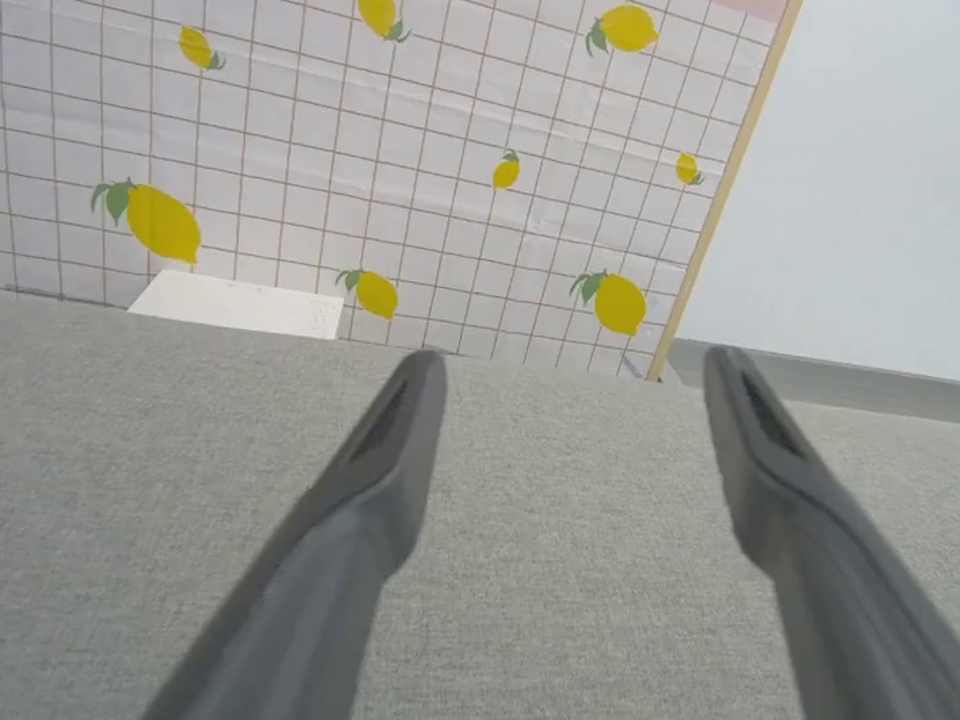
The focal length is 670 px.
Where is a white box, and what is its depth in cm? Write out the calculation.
Pixel: (240, 303)
Edges: (143, 289), (338, 322)
Apparent size = √((338 − 143)² + (322 − 289)²) = 198 px
True size ≈ 22.8 cm
Distance from the camera = focal length × true size / apparent size = 670 × 22.8 / 198 = 77.2 cm
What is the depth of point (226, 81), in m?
0.74
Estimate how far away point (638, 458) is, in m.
0.34
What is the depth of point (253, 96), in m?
0.75
